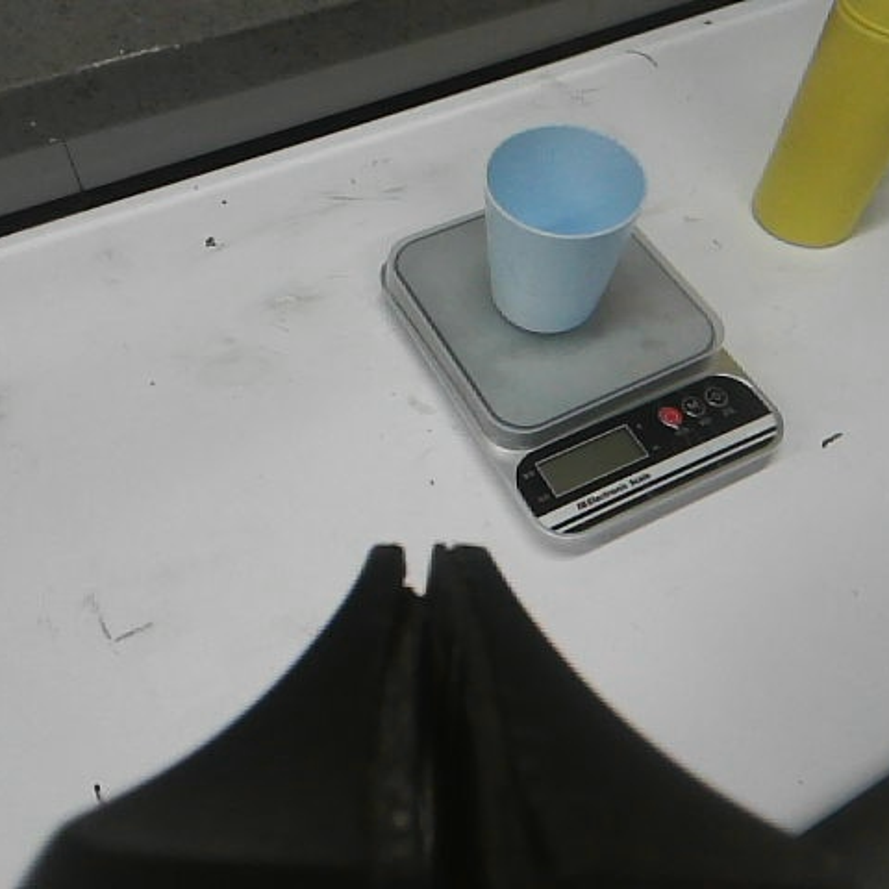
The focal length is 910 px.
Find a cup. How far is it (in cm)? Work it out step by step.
Position in the image: (567, 189)
Edge pixels: (565, 126), (565, 330)
Size in the image = 330 - 126 = 204 px
Real size ≈ 9.8 cm
Depth = focal length · real size / size in the image = 910 · 9.8 / 204 = 43.7 cm
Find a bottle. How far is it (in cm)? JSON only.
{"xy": [878, 54], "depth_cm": 45.7}
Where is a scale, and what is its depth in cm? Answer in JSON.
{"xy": [612, 421], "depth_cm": 45.7}
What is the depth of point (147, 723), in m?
0.39
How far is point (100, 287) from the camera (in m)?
0.53
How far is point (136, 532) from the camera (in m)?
0.44
